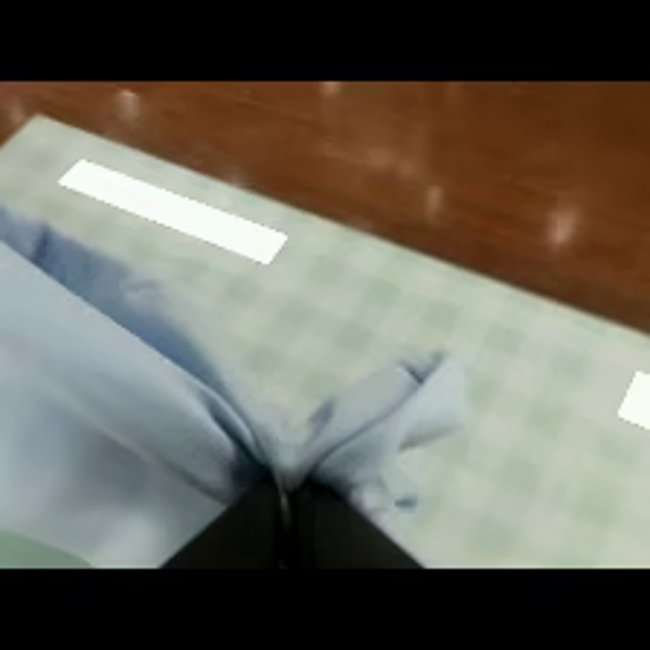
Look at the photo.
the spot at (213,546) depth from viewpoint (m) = 0.140
